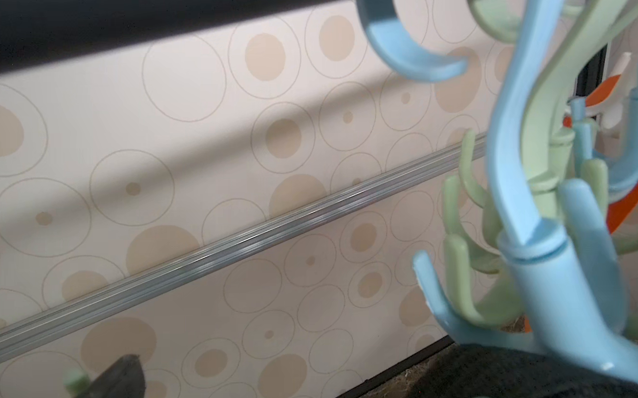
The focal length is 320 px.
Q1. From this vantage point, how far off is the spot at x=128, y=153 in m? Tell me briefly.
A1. Estimated at 0.410 m.

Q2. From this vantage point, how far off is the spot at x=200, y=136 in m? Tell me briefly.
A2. Estimated at 0.440 m.

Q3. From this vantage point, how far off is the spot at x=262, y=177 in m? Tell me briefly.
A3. Estimated at 0.497 m.

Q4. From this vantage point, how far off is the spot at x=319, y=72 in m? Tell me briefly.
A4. Estimated at 0.478 m.

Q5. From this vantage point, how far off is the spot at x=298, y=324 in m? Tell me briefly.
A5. Estimated at 0.634 m.

